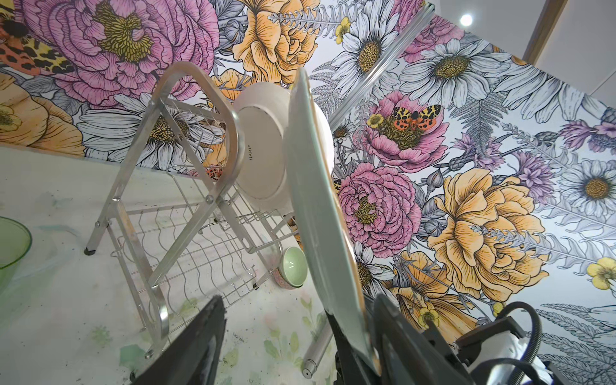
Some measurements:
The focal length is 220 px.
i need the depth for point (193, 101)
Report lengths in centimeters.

60.2 centimeters.

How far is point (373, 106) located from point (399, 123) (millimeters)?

131 millimeters.

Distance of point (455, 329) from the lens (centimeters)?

65.8 centimeters.

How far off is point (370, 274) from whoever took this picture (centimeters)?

81.6 centimeters.

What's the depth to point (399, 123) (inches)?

32.2 inches.

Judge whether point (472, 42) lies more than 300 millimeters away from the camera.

Yes.

